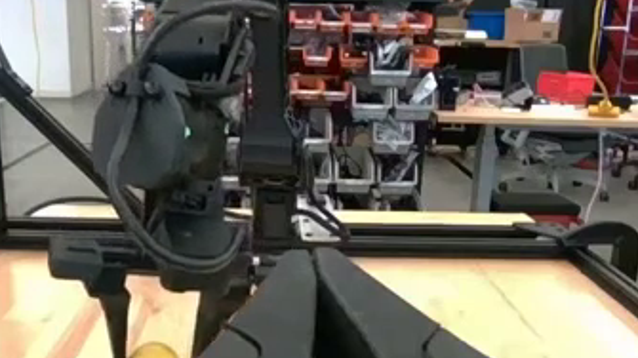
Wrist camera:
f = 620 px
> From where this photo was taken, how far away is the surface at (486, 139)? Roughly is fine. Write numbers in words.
Two hundred ninety-six centimetres.
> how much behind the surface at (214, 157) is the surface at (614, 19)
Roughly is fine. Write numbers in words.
Three hundred forty-six centimetres.
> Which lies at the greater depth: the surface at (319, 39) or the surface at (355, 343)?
The surface at (319, 39).
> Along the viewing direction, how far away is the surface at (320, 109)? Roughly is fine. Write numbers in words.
Two hundred twenty-seven centimetres.
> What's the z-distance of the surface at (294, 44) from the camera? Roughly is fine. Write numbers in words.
Two hundred twenty-two centimetres.
